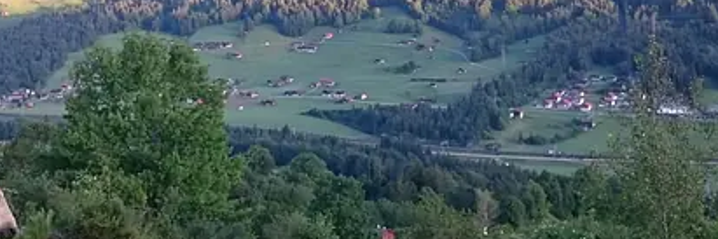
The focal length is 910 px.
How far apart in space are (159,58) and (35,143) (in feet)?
38.5

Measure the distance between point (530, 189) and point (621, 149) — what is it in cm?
6358

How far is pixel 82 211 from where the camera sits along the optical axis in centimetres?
1716

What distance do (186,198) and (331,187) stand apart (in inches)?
1385

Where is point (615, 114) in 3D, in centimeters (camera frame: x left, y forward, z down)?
(-497, 1771, -10)

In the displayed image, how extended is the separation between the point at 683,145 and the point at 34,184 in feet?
65.9

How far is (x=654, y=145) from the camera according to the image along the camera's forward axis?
16331 millimetres

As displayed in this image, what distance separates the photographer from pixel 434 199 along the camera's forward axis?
4804 cm

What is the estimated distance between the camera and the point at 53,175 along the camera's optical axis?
114 feet

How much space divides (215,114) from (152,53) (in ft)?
13.2

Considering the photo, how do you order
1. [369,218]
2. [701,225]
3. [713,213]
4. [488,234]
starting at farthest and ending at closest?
[369,218], [488,234], [713,213], [701,225]

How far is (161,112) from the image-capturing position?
36.0 meters

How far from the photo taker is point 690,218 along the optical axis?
15863mm

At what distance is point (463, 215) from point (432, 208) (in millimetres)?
2824

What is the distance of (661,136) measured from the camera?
1637cm

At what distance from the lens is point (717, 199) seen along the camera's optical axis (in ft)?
57.4

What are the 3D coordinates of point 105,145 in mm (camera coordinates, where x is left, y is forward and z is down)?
(9845, 34913, 1019)

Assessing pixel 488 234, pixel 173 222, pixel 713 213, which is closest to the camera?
pixel 713 213

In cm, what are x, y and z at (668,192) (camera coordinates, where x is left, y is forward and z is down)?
(-548, 1616, 131)

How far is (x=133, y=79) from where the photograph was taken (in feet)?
124

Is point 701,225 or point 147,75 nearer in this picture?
point 701,225

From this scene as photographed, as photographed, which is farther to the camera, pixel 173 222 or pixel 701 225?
pixel 173 222
